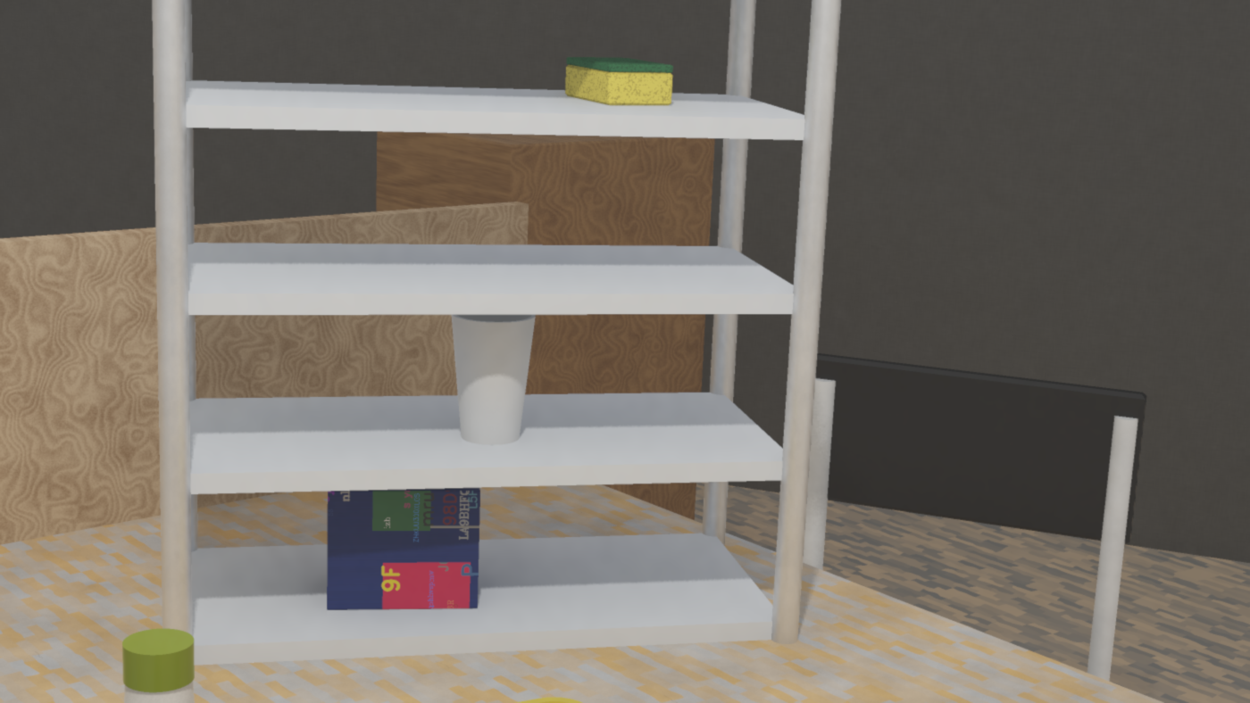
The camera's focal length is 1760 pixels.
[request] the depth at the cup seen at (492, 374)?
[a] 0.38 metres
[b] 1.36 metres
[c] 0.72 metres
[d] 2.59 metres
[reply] [b]
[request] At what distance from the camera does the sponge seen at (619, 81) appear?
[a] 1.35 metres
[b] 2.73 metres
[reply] [a]
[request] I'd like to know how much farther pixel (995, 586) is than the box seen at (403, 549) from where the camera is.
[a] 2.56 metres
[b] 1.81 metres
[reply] [a]
